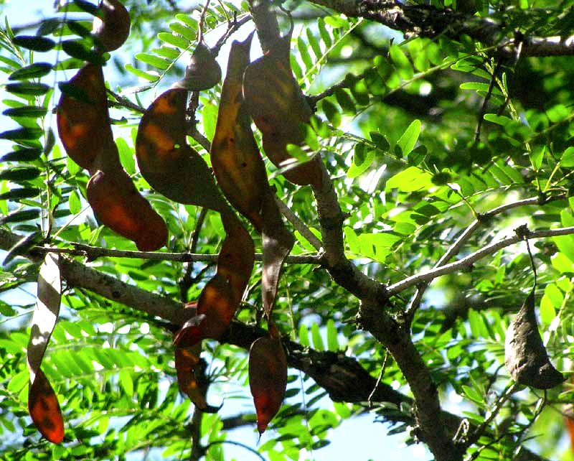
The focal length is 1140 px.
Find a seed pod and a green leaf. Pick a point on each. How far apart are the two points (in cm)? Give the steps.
Seed pod: pixel (529, 351), depth ≈ 76.3 cm
Green leaf: pixel (410, 180), depth ≈ 78.9 cm
Difference across the image ≈ 13.9 cm
Depth difference = 78.9 - 76.3 = 2.6 cm
Distance = √(difference across the image² + depth difference²) = √(13.9² + 2.6²) = 14.1 cm
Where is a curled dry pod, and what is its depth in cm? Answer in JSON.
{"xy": [280, 110], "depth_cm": 67.2}
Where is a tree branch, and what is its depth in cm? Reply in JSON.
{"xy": [157, 254], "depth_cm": 72.0}
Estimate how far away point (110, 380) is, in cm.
100.0
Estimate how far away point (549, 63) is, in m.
0.74
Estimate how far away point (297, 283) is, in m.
1.02
